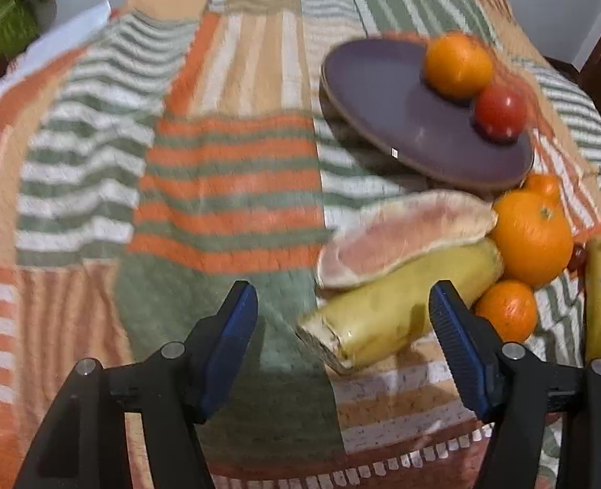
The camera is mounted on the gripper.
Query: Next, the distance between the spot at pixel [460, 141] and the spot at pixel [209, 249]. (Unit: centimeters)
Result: 20.1 cm
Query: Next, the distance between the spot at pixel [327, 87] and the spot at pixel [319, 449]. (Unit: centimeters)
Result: 21.8 cm
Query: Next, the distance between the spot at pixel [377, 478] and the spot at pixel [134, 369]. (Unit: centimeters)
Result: 11.4 cm
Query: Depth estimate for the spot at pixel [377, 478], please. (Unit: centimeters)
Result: 11.7 cm
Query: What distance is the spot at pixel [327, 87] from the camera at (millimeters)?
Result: 206 mm
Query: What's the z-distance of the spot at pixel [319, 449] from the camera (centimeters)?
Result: 12.5 cm
